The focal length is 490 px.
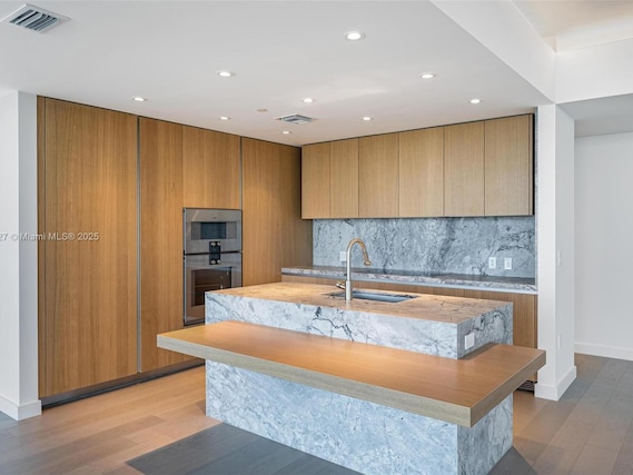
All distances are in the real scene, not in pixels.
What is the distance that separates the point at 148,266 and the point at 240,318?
137 cm

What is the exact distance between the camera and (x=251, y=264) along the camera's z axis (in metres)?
5.39

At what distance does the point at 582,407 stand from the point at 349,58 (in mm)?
3120

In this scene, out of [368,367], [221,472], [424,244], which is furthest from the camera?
[424,244]

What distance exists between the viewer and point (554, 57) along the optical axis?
12.7 ft

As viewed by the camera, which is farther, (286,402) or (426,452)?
(286,402)

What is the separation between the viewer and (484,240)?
4.93 meters

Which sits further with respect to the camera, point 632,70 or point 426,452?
point 632,70

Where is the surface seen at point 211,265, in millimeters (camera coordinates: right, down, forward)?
(-1066, 283, 4952)

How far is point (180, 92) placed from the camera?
3594 millimetres

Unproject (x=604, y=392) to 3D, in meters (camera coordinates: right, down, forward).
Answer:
(2.41, 1.29, 4.09)

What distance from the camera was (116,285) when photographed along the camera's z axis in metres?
4.13

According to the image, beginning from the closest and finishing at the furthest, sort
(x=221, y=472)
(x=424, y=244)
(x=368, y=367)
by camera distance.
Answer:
1. (x=368, y=367)
2. (x=221, y=472)
3. (x=424, y=244)

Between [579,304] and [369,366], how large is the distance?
3.98m

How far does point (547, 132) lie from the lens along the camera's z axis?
156 inches

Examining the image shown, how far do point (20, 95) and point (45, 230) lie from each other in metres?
1.00

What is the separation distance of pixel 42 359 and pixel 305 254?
3254mm

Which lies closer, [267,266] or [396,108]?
[396,108]

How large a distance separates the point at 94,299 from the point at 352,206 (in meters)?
2.82

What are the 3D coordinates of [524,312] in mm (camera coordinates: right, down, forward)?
(1725, 618, 4053)

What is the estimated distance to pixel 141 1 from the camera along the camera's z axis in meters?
2.13

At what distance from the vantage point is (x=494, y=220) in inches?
192

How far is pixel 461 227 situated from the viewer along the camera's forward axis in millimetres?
5079
